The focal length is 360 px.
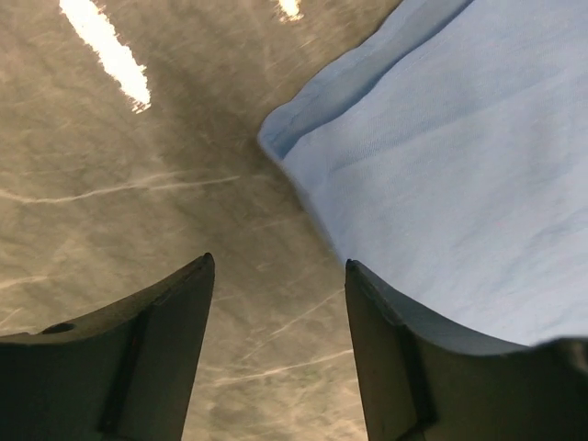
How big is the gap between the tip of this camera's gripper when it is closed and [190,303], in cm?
4.2

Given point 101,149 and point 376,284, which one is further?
point 101,149

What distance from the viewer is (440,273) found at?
0.649ft

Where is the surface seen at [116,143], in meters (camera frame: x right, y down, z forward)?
(-0.067, -0.030, 0.137)

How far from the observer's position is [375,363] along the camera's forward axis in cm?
9.8

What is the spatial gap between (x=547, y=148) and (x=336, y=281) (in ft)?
0.39

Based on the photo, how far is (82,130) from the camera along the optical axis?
0.434 ft

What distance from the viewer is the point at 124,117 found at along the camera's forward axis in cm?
13.2

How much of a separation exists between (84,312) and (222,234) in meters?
0.08

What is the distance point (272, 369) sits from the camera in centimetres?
21.7

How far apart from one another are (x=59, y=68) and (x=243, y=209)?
3.29 inches

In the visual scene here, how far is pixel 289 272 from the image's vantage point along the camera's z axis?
0.594 feet

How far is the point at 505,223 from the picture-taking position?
187 millimetres

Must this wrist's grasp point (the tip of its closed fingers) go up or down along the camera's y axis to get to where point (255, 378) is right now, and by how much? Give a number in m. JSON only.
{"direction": "down", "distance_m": 0.078}

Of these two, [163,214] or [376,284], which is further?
[163,214]

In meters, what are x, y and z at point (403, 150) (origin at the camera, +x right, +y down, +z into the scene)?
(0.049, -0.032, 0.157)

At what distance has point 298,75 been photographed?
5.30 inches

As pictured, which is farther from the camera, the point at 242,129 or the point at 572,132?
the point at 572,132

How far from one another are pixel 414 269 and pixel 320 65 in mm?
117

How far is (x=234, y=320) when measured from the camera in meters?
0.19

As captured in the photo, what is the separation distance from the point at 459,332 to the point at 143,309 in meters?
0.07

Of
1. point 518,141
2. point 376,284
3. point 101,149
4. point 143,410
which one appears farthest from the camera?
point 518,141

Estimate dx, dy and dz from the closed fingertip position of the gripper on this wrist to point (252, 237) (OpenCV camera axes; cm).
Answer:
(-1.3, -1.1, 1.8)

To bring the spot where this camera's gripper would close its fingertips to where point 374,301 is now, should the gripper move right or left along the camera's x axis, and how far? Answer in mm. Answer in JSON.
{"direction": "right", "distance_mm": 28}

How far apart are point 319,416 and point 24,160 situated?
0.757 ft

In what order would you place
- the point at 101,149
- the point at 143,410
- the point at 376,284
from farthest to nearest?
the point at 101,149
the point at 376,284
the point at 143,410

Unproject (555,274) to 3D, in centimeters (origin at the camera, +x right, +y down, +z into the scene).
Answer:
(15.8, 3.1, 21.3)
